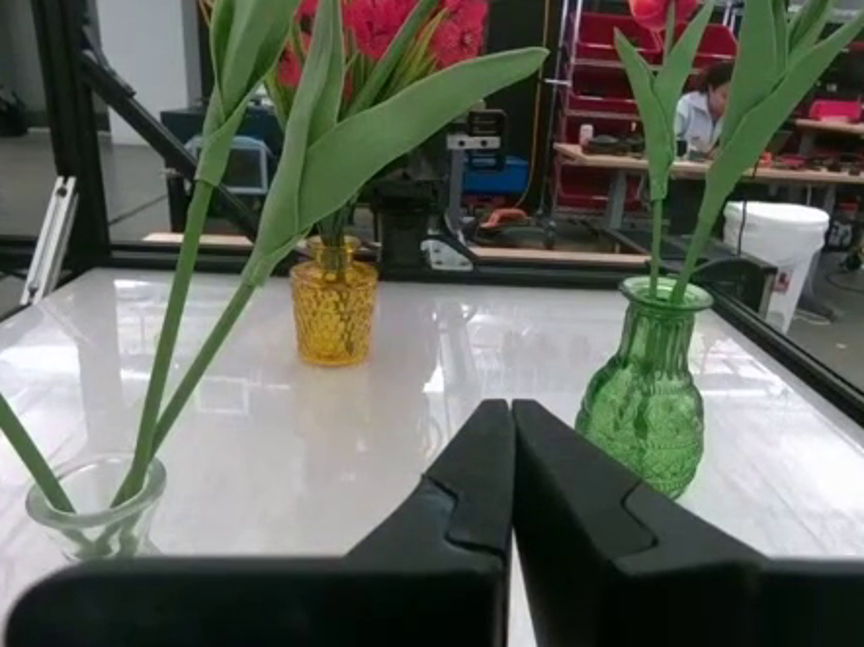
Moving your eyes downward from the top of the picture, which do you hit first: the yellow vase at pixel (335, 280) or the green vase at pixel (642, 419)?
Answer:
the yellow vase
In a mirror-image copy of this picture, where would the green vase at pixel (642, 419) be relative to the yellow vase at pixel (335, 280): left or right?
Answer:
left
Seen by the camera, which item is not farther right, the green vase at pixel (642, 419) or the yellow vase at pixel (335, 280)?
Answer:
the yellow vase
